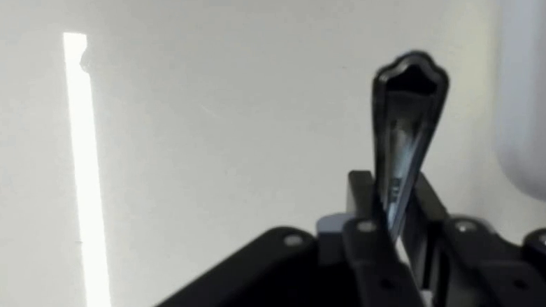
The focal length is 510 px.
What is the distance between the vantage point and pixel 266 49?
10.93 inches

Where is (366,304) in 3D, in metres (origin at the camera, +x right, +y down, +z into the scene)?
(0.017, 0.027, 0.092)

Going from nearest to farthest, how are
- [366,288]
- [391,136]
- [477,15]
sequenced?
[366,288]
[391,136]
[477,15]

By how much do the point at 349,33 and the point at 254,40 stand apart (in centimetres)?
5.2

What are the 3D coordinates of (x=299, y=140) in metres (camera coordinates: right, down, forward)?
(0.015, -0.007, 0.278)

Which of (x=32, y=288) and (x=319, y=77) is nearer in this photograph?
(x=319, y=77)

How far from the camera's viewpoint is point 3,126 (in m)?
0.31

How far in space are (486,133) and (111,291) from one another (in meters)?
0.23

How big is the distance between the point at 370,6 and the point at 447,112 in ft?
0.22

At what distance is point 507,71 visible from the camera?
149mm

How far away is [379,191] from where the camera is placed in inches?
6.18

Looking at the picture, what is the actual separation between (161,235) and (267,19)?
0.14m

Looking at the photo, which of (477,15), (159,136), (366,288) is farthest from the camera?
(159,136)

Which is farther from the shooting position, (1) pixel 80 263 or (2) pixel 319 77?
(1) pixel 80 263

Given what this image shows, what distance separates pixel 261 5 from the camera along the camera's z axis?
0.906 ft

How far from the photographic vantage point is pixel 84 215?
302 millimetres

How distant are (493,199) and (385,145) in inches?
5.51

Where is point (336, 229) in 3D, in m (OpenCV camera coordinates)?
(0.017, 0.021, 0.138)

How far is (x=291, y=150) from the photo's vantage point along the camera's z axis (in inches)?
10.98

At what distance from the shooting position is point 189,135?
0.29 m

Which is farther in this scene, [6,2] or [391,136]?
[6,2]

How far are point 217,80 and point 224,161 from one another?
45mm

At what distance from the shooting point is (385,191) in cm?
15.4
